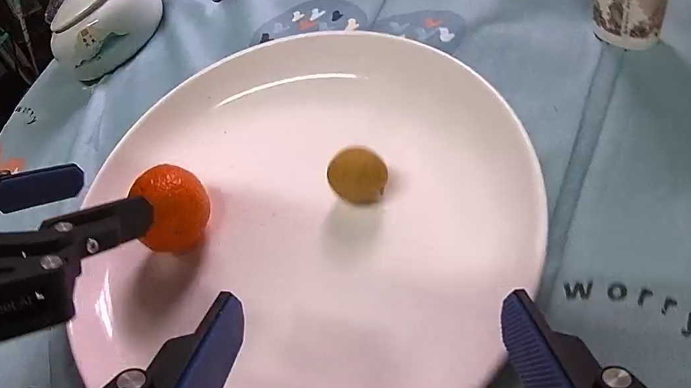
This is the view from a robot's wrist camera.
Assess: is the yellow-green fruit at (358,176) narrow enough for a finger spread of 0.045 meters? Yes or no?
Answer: yes
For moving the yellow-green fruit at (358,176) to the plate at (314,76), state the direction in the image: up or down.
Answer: up
